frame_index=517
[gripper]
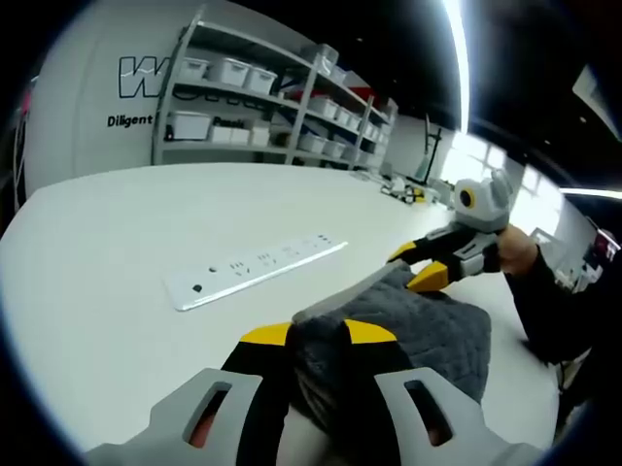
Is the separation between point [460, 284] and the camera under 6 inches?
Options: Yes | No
No
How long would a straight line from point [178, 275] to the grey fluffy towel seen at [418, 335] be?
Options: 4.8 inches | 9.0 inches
9.0 inches
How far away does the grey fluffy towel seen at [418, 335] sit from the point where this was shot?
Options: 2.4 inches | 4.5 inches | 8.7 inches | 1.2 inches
4.5 inches
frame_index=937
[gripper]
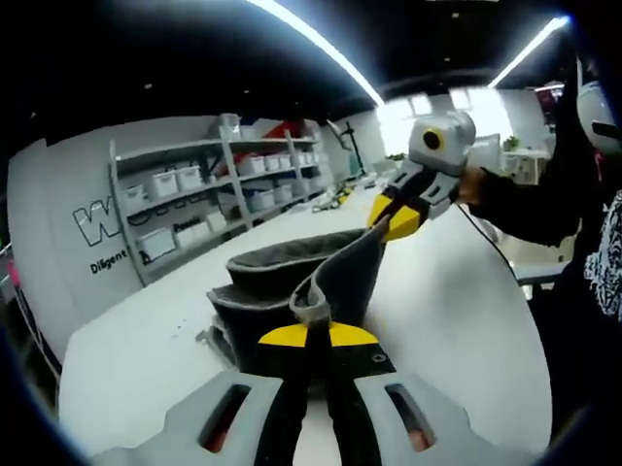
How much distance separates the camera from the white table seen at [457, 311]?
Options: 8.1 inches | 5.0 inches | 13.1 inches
8.1 inches
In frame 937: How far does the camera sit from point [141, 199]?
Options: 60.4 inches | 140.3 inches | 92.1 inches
60.4 inches
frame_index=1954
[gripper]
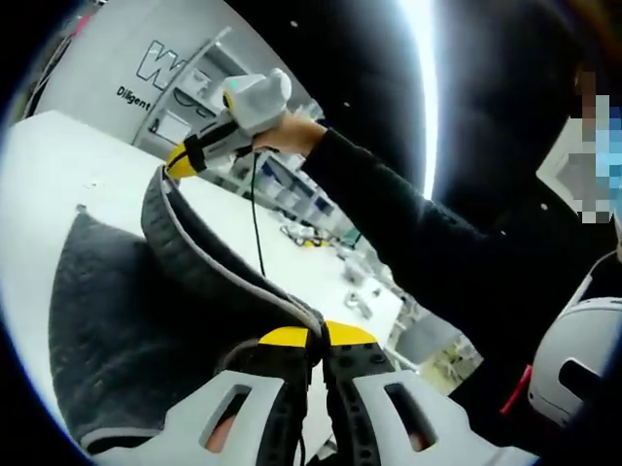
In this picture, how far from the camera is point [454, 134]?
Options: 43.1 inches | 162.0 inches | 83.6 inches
83.6 inches
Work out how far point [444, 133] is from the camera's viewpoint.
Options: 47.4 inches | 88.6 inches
88.6 inches
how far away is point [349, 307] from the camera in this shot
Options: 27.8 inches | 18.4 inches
27.8 inches
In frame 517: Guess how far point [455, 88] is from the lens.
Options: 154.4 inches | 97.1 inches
97.1 inches
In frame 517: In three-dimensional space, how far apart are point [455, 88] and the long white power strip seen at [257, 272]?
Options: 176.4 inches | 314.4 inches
176.4 inches
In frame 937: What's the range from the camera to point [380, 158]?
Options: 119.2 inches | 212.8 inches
212.8 inches
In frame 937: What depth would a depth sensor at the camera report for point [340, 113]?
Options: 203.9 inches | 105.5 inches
203.9 inches
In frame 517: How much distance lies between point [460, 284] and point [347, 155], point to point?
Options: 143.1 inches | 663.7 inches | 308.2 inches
143.1 inches
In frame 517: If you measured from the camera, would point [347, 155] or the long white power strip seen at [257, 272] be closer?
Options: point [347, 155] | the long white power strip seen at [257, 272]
the long white power strip seen at [257, 272]
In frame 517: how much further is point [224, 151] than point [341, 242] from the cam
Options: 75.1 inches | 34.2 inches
75.1 inches
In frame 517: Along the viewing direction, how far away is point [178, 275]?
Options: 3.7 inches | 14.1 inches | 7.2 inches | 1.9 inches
7.2 inches
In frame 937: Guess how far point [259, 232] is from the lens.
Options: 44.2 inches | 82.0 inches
44.2 inches
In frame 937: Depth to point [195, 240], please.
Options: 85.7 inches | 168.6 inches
85.7 inches
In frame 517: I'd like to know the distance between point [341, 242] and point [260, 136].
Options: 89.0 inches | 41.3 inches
89.0 inches
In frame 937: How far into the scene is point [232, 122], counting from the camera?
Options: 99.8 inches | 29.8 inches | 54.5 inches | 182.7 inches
99.8 inches
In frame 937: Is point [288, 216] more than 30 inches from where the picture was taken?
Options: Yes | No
Yes
